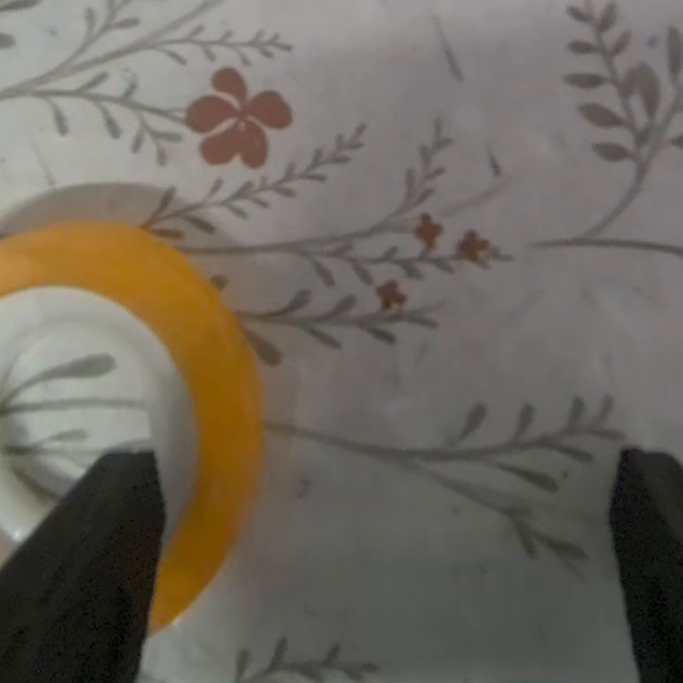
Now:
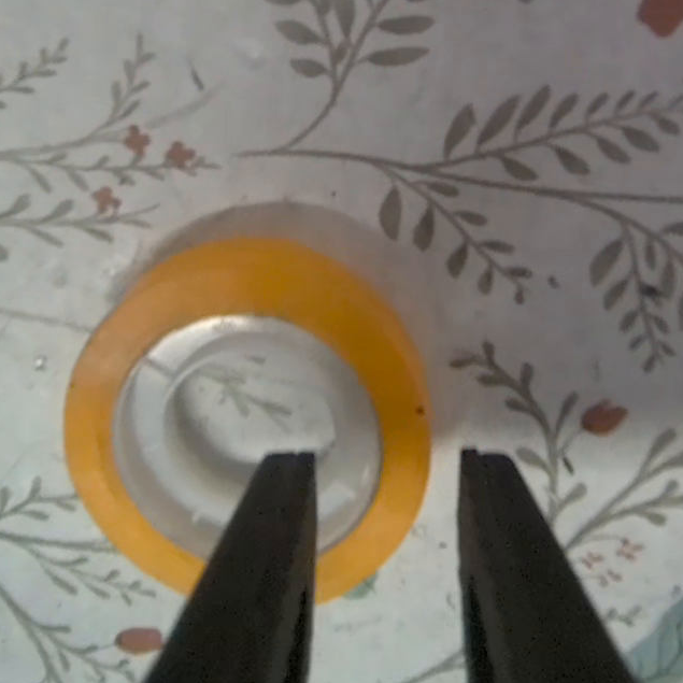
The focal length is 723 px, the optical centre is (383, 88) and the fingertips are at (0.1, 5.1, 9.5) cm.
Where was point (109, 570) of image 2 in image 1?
out of view
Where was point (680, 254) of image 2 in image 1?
out of view
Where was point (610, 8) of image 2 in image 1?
out of view
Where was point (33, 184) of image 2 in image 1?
[315, 277]
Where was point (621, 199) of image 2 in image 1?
out of view
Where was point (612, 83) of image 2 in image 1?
out of view
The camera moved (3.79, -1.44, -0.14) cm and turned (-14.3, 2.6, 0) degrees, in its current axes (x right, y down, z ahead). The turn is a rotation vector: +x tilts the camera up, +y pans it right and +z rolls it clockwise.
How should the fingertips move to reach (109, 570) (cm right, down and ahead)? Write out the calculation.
Same point in image 1: out of view, so can't triangulate
Depth ~ 12.3 cm
Right of the camera ~ -4.7 cm
Down from the camera ~ 7.7 cm
Offset = (right, down, depth) - fingertips = (-4.7, 7.7, 12.3) - (0.1, 5.1, 9.5) = (-4.8, 2.6, 2.8) cm
Between the fingers? no
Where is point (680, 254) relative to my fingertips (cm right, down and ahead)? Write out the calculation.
Same point in image 1: out of view, so can't triangulate
Depth ~ 10.6 cm
Right of the camera = (x - centre x) * depth / focal length = (680 - 383) * 10.6 / 723 = 4.4 cm
Down from the camera = (y - centre y) * depth / focal length = (254 - 88) * 10.6 / 723 = 2.4 cm
Offset = (right, down, depth) - fingertips = (4.4, 2.4, 10.6) - (0.1, 5.1, 9.5) = (4.3, -2.7, 1.1) cm
Between the fingers? no
